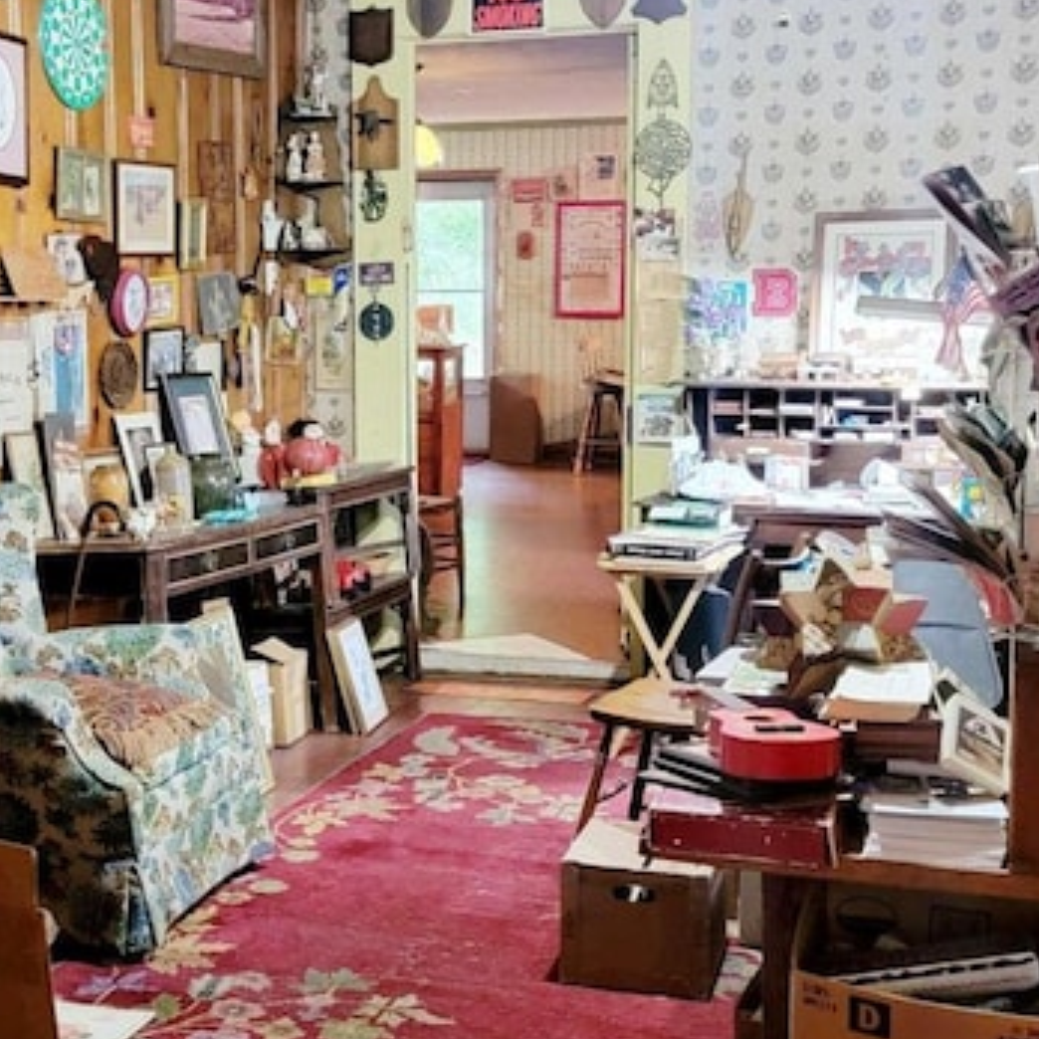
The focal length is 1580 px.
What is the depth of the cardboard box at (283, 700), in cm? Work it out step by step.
Edges: (274, 637), (297, 743)
Real span ≈ 35.9 cm
Span in pixels = sqrt((297 - 274)^2 + (743 - 637)^2) = 108 px
Depth = focal length * real span / span in pixels = 1580 * 35.9 / 108 = 525.2 cm
